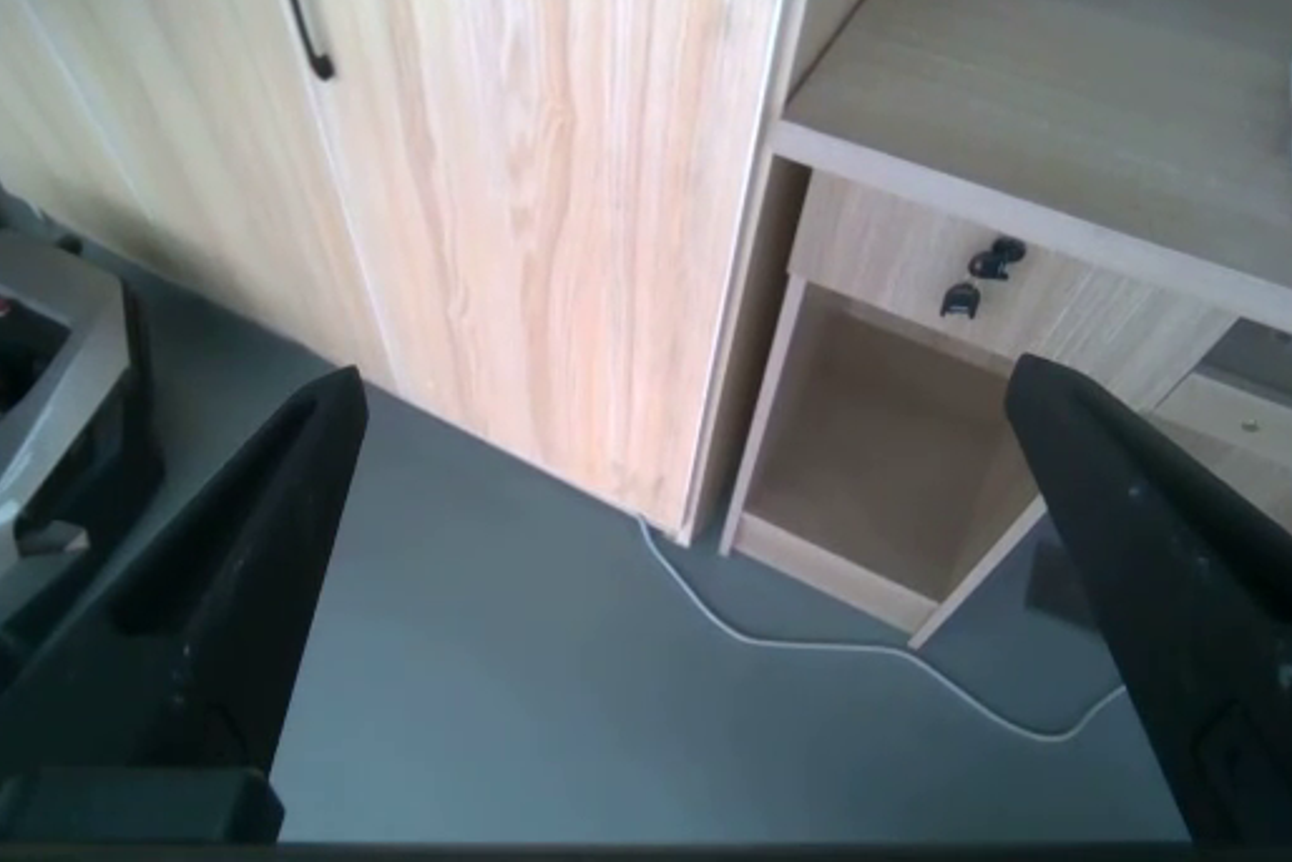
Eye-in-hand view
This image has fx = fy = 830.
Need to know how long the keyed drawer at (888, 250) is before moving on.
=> 11.3 inches
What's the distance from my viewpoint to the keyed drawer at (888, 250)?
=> 23.6 inches
